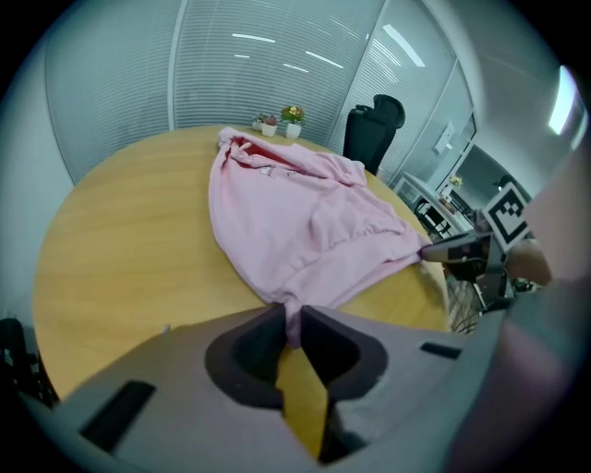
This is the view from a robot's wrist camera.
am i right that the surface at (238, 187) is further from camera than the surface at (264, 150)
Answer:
No.
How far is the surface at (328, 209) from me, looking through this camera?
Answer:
About 20.4 centimeters.
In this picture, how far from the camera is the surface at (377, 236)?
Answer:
About 19.1 centimeters.
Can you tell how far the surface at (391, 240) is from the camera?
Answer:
About 19.4 centimeters.
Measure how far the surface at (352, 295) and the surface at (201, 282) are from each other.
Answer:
About 14.7 centimeters.
